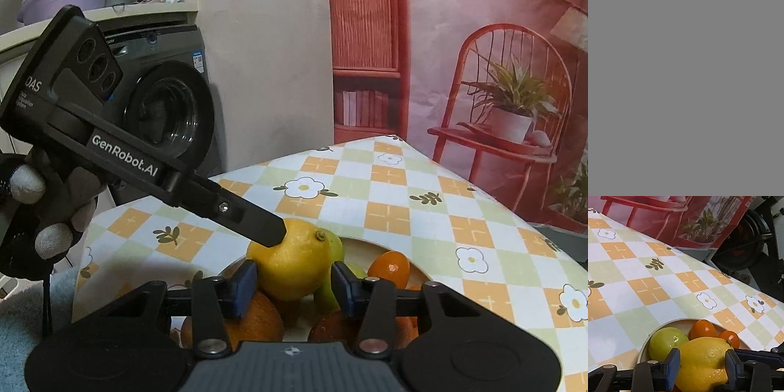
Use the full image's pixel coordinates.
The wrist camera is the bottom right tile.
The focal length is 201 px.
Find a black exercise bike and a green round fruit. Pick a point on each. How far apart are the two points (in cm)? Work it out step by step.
Black exercise bike: at (772, 244), depth ~ 127.0 cm
Green round fruit: at (668, 342), depth ~ 20.7 cm
Offset across the image ~ 69.1 cm
Depth offset = 127.0 - 20.7 = 106.3 cm
Total distance = sqrt(offset across the image**2 + depth offset**2) = sqrt(69.1**2 + 106.3**2) = 126.8 cm
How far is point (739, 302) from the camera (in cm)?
43.7
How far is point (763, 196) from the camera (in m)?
1.206
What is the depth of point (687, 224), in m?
0.994
